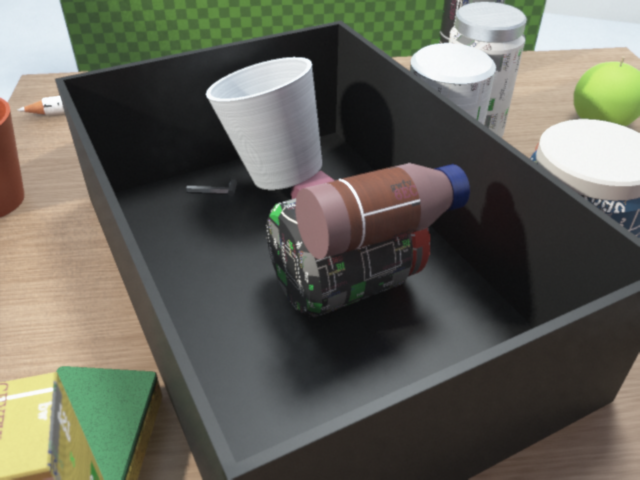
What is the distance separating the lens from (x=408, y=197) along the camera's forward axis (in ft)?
1.278

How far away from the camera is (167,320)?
1.014 ft

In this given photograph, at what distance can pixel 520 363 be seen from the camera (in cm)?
31.1

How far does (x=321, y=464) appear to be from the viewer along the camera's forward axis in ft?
0.904

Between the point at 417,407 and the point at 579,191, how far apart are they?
197mm

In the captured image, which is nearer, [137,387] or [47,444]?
[47,444]

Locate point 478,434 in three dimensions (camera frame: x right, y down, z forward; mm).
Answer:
(86, 105, 340)

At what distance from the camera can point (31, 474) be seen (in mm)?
186

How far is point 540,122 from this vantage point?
0.687 m

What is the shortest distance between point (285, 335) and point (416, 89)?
8.69 inches

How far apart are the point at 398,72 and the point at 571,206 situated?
19.7cm

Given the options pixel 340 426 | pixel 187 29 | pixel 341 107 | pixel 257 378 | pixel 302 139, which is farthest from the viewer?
pixel 187 29

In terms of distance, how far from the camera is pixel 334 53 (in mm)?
603

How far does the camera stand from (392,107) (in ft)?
1.788

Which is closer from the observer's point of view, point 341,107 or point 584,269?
point 584,269

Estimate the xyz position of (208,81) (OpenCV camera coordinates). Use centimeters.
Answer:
(-9.9, -14.1, 55.9)

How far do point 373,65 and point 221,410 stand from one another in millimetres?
321
